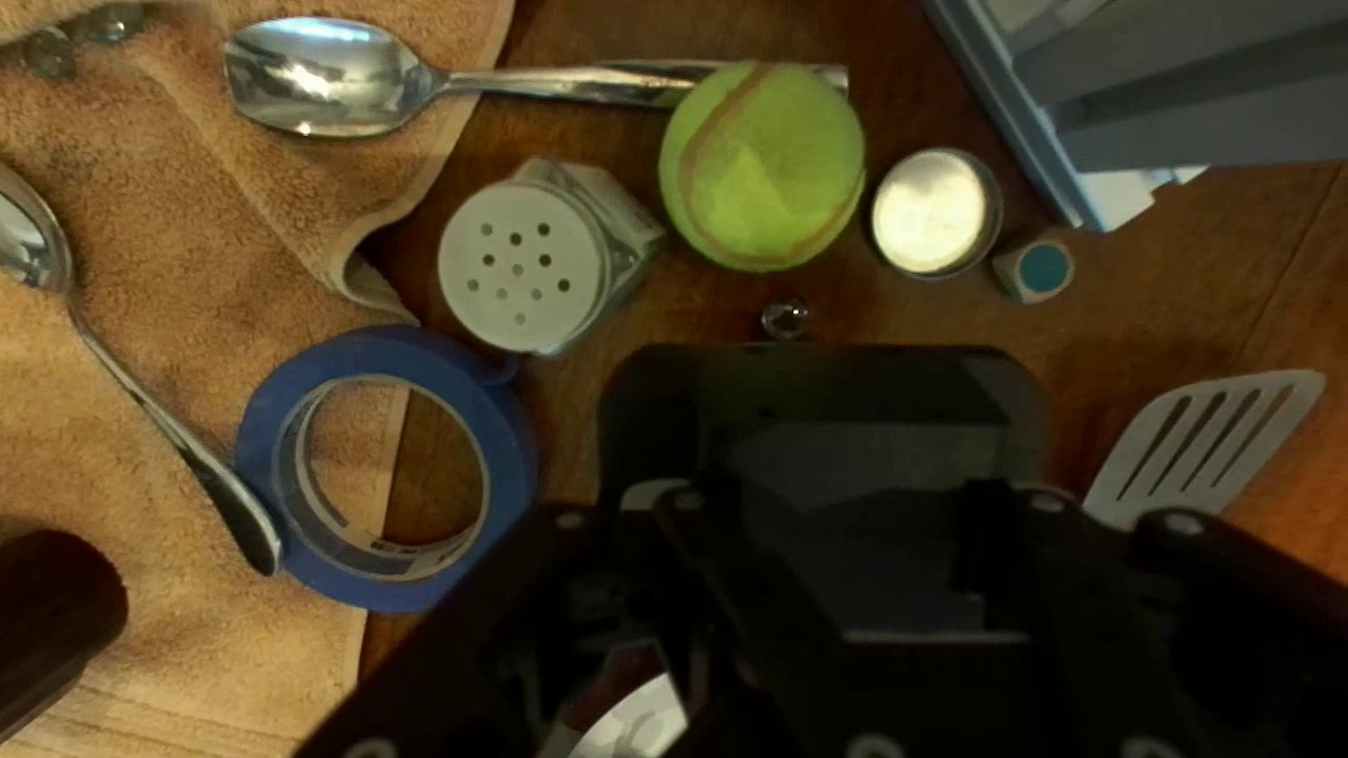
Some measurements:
<question>Which is closest to the camera between the metal lid and the shaker jar?</question>
<answer>shaker jar</answer>
<question>For a 5.2in opening, is the tennis ball narrow enough?</question>
<answer>yes</answer>
<question>Teleop here, how wide is the metal lid so I can set the jaws (inches)? A rough figure will do.</question>
<answer>2</answer>
<question>Measure how far the blue tape roll seen at (x=504, y=447) and the slotted turner seen at (x=1211, y=441) are from each other. In inches, please. A rough figure will do.</question>
<answer>10</answer>
